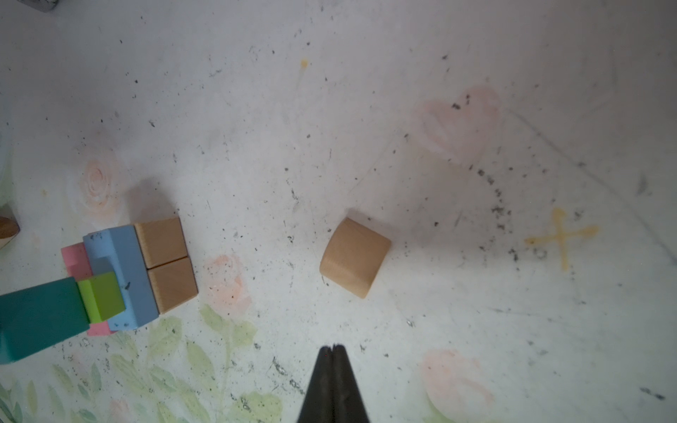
**If a sideways scanning beam hits the teal block @ (60,318) after the tan half-round block @ (355,251), is it travelling toward the left or right?**
left

**Camera's view: is leftward or rightward the way to push the tan half-round block @ (355,251) so it ends up touching the teal block @ (60,318)?**
leftward

